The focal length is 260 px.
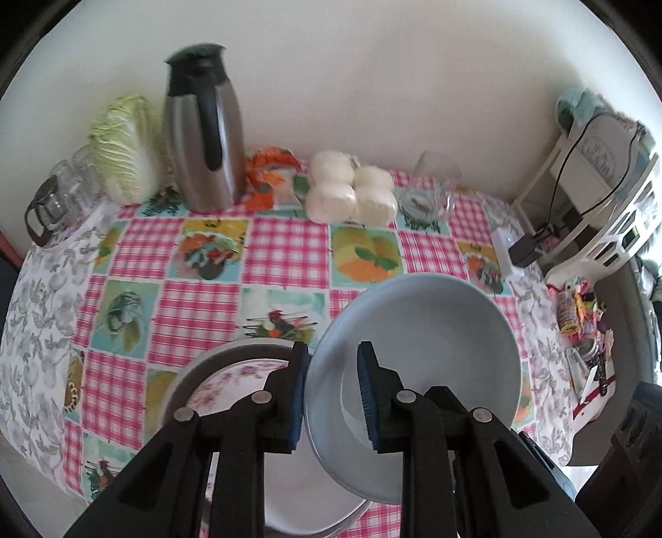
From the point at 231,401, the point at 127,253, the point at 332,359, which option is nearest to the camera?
the point at 332,359

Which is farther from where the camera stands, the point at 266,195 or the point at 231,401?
the point at 266,195

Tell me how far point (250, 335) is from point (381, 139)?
0.46 m

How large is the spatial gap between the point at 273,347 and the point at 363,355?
16.3 centimetres

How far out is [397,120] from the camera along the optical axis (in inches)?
16.98

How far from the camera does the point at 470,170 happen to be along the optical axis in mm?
527

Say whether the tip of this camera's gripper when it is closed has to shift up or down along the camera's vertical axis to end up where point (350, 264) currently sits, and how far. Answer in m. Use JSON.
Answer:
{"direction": "up", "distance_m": 0.064}

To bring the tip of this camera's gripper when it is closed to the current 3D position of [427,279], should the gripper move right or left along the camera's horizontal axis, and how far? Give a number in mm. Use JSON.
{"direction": "right", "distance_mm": 49}

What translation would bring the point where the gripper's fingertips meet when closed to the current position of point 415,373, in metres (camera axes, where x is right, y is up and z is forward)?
(0.050, -0.017, 0.006)

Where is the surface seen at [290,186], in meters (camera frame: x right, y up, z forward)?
(-0.065, 0.159, 0.390)

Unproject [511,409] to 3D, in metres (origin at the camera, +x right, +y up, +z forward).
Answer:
(0.100, -0.069, 0.101)

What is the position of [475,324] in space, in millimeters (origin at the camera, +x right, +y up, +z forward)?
(83, -23, 127)

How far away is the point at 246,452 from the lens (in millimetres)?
55

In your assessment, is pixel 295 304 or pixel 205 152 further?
pixel 295 304

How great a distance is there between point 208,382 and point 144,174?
355 millimetres

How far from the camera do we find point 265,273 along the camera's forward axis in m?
0.34

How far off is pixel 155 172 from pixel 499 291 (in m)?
0.66

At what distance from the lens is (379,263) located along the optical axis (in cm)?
38.0

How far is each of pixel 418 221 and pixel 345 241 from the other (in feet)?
0.54

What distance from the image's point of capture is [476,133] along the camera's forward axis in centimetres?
43.3

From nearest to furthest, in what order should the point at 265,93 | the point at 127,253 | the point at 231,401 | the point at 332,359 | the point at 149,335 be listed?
the point at 332,359 < the point at 231,401 < the point at 149,335 < the point at 127,253 < the point at 265,93

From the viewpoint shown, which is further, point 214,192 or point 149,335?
point 214,192

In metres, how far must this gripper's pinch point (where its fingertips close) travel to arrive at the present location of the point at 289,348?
0.13

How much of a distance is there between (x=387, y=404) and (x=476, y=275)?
41.6 centimetres

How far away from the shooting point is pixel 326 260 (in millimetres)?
370

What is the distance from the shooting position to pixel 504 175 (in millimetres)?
523

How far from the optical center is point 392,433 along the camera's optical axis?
0.218ft
